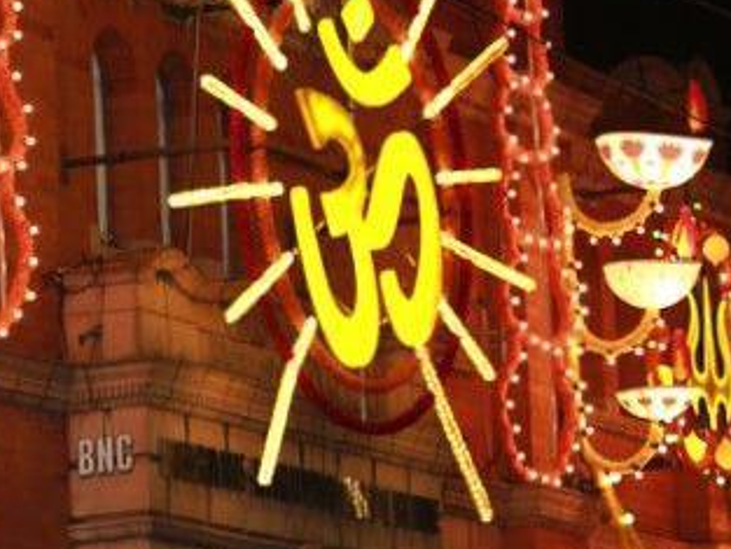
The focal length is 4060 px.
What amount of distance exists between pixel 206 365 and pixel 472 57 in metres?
8.70

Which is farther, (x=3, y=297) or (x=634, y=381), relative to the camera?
(x=634, y=381)

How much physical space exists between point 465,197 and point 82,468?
5812 millimetres

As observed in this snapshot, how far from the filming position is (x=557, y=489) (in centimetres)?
4166

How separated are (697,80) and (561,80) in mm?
3872

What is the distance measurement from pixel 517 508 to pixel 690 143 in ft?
19.9

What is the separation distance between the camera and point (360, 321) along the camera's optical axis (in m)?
35.9

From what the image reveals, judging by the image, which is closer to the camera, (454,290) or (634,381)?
(454,290)

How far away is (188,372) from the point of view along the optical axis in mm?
34324

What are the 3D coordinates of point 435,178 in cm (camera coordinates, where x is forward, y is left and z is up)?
(3768, -65, 89)

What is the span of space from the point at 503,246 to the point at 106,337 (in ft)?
27.7

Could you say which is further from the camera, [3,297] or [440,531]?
[440,531]

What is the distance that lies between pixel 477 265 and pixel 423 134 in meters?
1.76

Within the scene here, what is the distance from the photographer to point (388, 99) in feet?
119

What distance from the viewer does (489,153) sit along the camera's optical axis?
42.4 meters

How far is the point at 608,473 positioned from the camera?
4139cm

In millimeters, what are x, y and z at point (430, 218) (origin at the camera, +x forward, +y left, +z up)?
(36778, -591, 507)

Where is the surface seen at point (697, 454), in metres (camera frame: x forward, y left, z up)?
(43.10, -3.51, -1.90)

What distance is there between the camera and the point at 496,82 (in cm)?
4116

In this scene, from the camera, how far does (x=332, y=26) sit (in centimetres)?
3614

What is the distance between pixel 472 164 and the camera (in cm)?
4182
